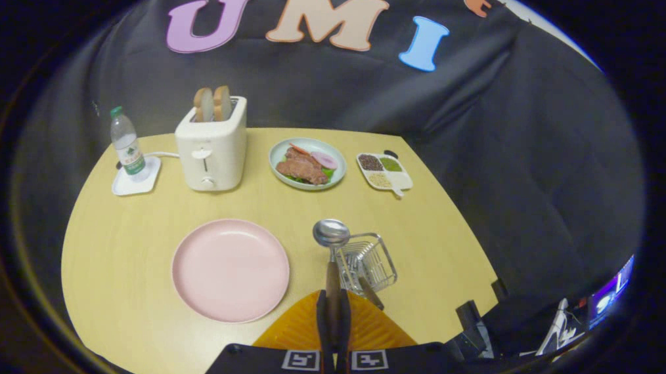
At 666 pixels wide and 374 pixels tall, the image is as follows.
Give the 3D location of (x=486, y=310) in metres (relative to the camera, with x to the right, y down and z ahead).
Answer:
(0.401, 0.352, 0.356)

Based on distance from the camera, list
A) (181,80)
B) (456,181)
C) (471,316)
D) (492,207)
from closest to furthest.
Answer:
(471,316) < (181,80) < (492,207) < (456,181)

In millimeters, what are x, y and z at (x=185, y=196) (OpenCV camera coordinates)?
(-337, 15, 410)

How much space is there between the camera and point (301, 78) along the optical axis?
650 mm

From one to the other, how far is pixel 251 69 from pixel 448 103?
80.6 centimetres

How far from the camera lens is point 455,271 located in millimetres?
440

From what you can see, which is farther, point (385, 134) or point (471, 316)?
point (385, 134)

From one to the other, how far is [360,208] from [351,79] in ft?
1.773

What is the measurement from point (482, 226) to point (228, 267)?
908mm

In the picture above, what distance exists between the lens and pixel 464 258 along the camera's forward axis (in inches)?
18.98

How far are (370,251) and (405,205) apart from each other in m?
0.262

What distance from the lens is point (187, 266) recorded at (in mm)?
294

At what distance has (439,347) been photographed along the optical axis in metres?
0.052

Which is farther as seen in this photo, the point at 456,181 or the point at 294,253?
the point at 456,181

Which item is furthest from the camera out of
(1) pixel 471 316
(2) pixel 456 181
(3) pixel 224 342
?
(2) pixel 456 181

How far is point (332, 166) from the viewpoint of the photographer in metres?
0.593

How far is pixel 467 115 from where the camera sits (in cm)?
81.5

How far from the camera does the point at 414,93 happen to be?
2.525 feet

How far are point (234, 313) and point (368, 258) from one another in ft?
0.879

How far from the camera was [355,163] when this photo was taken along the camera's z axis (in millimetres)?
675

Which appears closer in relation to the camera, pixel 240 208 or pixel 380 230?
pixel 240 208

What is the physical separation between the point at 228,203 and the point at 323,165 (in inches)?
10.78

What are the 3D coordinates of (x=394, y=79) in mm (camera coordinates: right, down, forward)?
(231, -485, 710)
